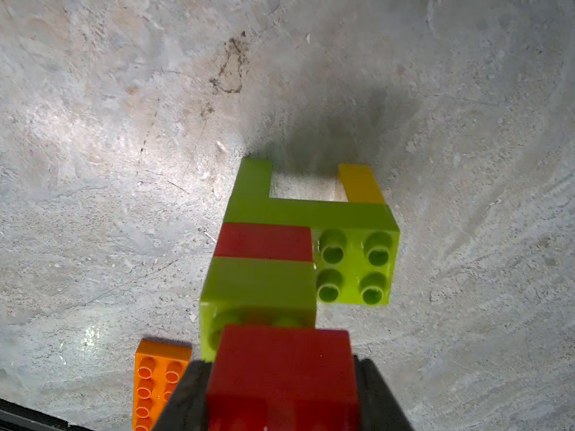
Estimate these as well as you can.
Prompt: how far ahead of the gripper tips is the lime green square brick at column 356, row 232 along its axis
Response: 4.8 centimetres.

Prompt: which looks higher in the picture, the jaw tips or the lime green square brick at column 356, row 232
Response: The lime green square brick at column 356, row 232.

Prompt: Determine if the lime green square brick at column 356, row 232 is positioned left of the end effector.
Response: No.

